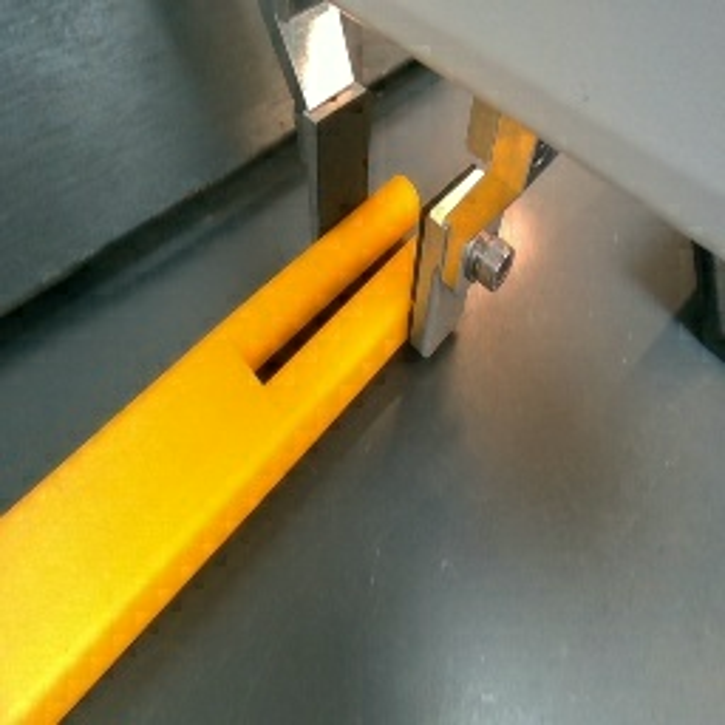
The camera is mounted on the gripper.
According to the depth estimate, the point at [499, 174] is 11 cm from the camera.
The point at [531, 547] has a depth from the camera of 12 cm.
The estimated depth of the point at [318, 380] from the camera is 12 cm.
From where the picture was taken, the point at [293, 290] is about 13 cm away.
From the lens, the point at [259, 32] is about 17 cm away.
